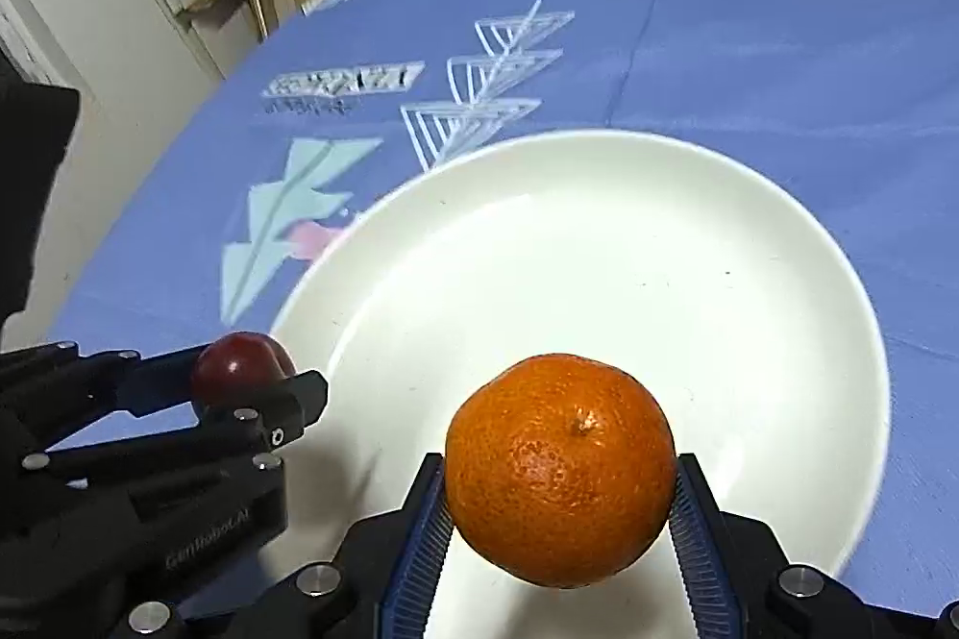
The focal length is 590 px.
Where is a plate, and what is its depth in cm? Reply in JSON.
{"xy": [608, 261], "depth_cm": 26.7}
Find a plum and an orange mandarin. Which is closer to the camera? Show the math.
Plum: at (240, 367), depth ≈ 16.9 cm
Orange mandarin: at (560, 470), depth ≈ 9.8 cm
Depths: 9.8 < 16.9
Answer: orange mandarin
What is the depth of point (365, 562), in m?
0.081
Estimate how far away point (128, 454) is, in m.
0.104
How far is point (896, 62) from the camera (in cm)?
31.2
